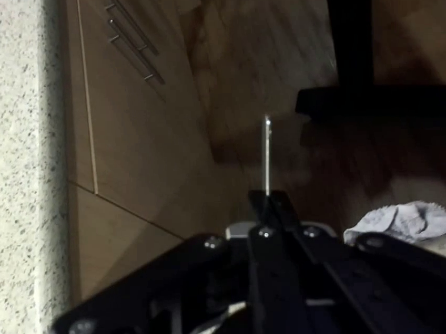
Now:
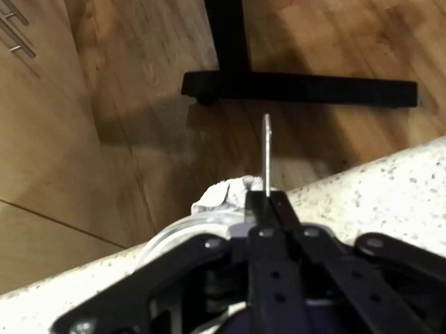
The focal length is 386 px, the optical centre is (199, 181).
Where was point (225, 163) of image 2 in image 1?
[342, 181]
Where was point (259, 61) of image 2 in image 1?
[380, 73]
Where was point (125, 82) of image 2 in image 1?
[237, 102]
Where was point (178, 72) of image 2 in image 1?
[290, 90]
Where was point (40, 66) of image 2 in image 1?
[166, 92]
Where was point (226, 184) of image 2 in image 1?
[393, 210]
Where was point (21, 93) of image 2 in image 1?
[153, 118]
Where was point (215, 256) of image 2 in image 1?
on the gripper
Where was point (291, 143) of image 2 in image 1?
[419, 161]
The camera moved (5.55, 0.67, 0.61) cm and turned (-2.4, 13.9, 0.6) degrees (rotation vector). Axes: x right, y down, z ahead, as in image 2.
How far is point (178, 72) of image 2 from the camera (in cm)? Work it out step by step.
In image 1: (290, 90)
Lens distortion: small
With the camera's turn undone = (290, 90) rotated by (2.4, -13.9, -0.6) degrees = (194, 75)
Disparity in x = 194 - 178 = 16 px
Pixels from centre = 194 - 199 = -5 px
Depth = (focal length * move right - pixels from centre * move ahead) / disparity = (386 * 5.55 - (-5) * 0.61) / 16 = (2142.3 - (-3.05)) / 16 = 2145.35 / 16 = 134.1 cm
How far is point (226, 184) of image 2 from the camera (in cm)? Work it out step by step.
In image 1: (393, 210)
Lens distortion: small
With the camera's turn undone = (393, 210) rotated by (2.4, -13.9, -0.6) degrees = (286, 191)
Disparity in x = 286 - 226 = 60 px
Pixels from centre = 286 - 199 = 87 px
Depth = (focal length * move right - pixels from centre * move ahead) / disparity = (386 * 5.55 - 87 * 0.61) / 60 = (2142.3 - 53.07) / 60 = 2089.23 / 60 = 34.8 cm
